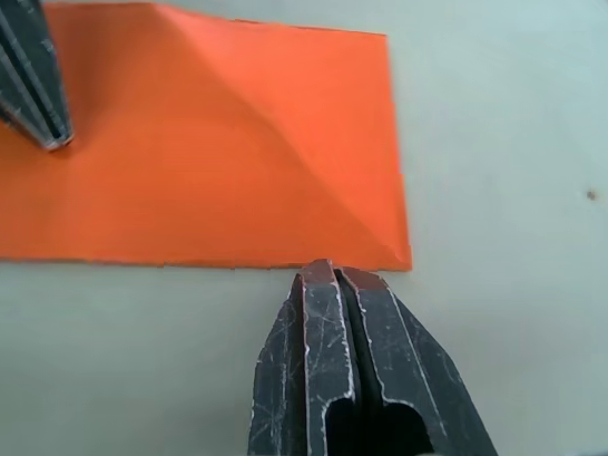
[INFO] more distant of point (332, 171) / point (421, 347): Point (332, 171).
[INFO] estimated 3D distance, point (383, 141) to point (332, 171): 0.8 in.
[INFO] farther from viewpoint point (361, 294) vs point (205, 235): Point (205, 235).
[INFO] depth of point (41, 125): 3.8 in.
